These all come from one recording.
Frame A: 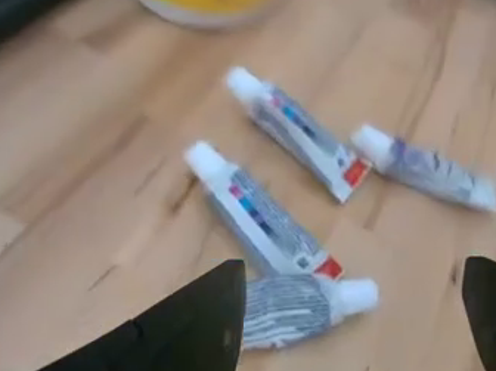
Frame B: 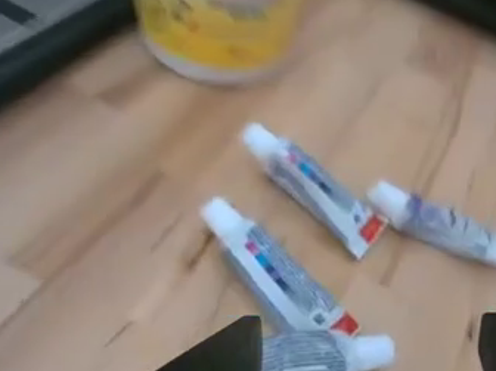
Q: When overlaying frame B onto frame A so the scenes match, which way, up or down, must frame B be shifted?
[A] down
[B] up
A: [B] up
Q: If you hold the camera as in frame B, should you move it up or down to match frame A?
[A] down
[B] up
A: [A] down
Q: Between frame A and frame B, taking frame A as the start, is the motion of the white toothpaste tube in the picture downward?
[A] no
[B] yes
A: [B] yes
